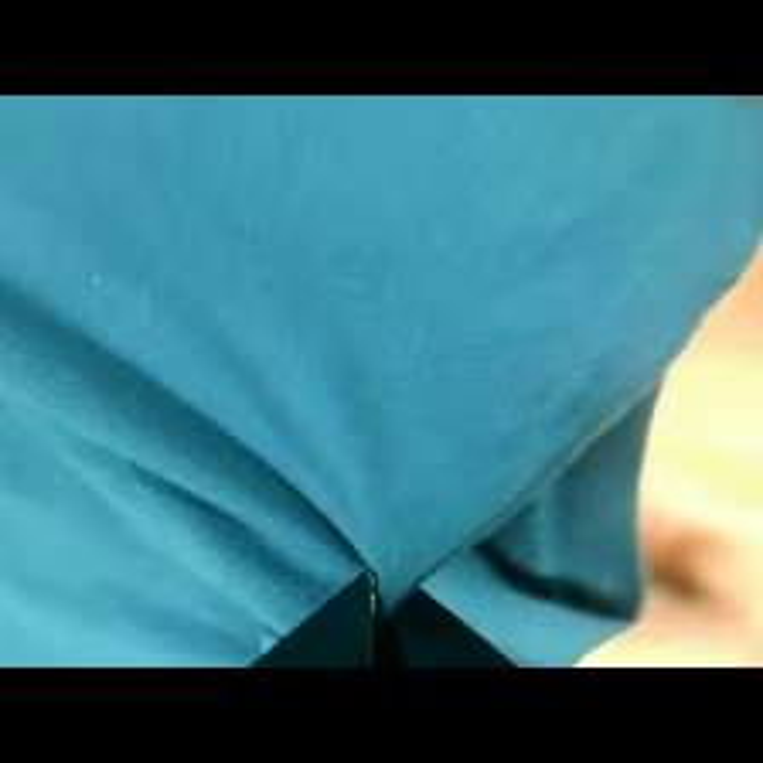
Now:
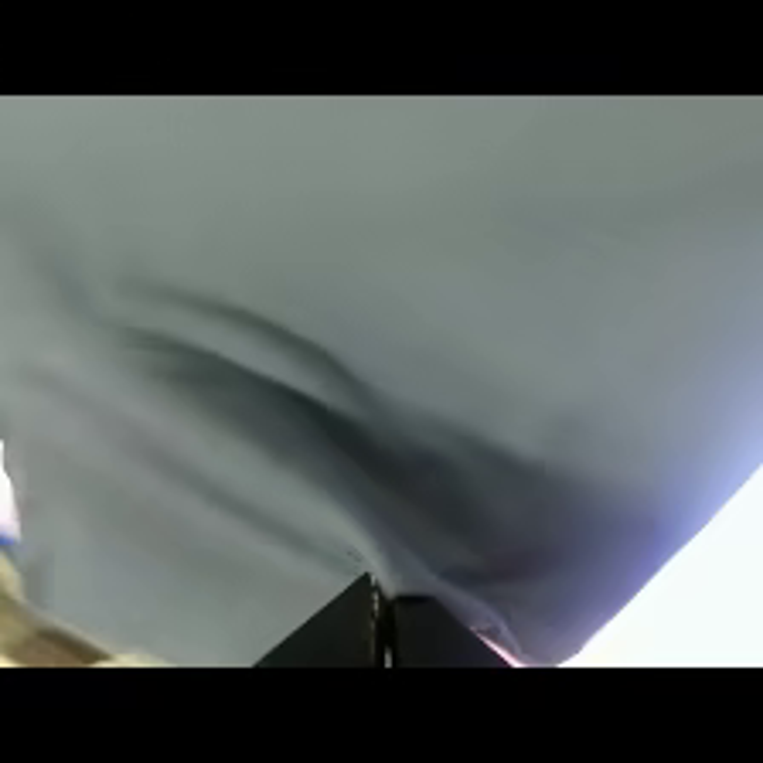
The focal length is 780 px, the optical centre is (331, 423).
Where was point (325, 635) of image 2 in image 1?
on the gripper
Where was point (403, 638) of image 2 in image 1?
on the gripper
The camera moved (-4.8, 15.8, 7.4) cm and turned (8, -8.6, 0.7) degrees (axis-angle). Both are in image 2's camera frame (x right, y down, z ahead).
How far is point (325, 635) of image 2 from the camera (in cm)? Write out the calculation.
In image 1: it moves with the camera, so can't triangulate
Estimated depth: about 14.9 cm
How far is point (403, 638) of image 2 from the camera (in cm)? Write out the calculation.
In image 1: it moves with the camera, so can't triangulate
Estimated depth: about 15.0 cm
